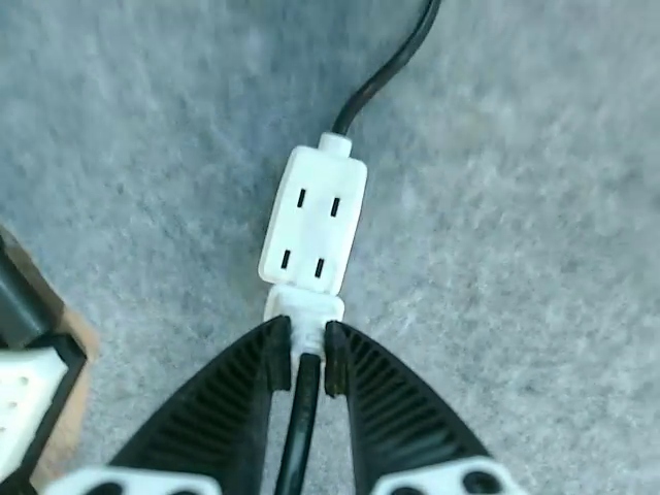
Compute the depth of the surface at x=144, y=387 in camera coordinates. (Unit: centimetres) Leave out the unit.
18.9

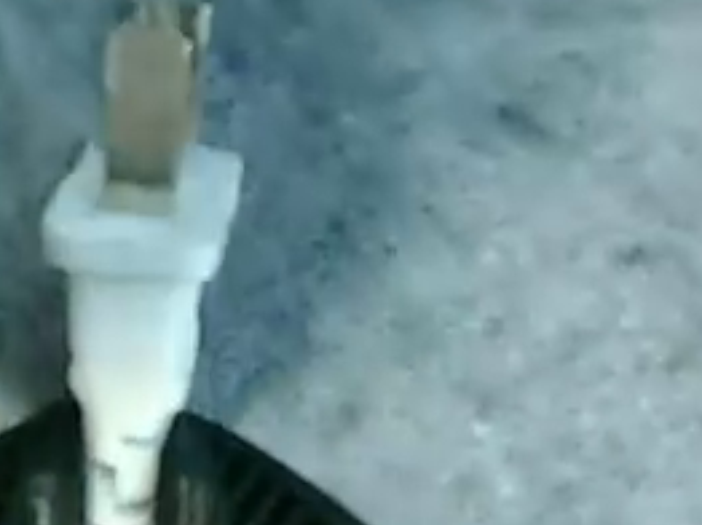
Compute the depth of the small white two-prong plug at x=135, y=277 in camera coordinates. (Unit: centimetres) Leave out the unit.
10.6

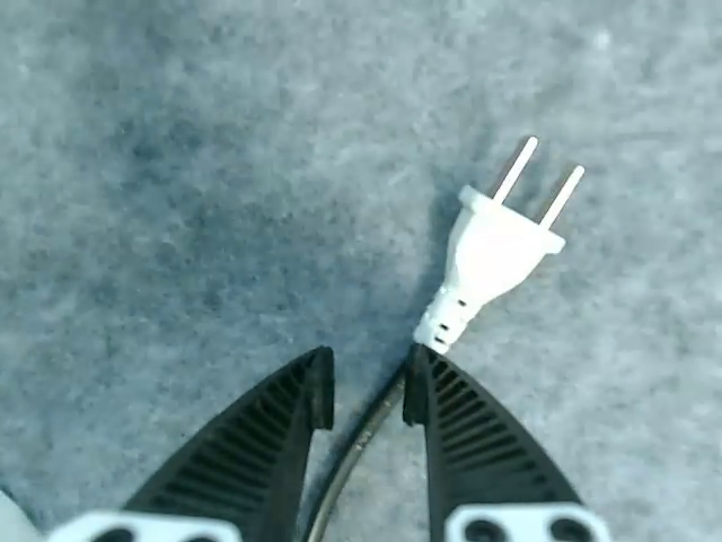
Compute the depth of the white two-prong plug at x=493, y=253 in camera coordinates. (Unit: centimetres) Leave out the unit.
11.4

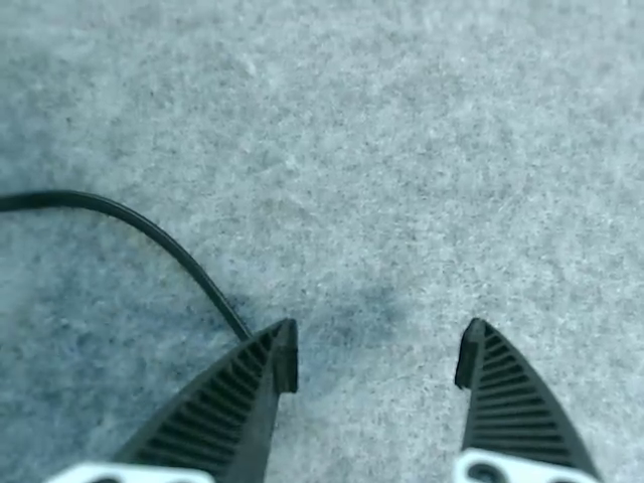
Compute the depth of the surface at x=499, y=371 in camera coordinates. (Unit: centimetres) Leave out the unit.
10.0

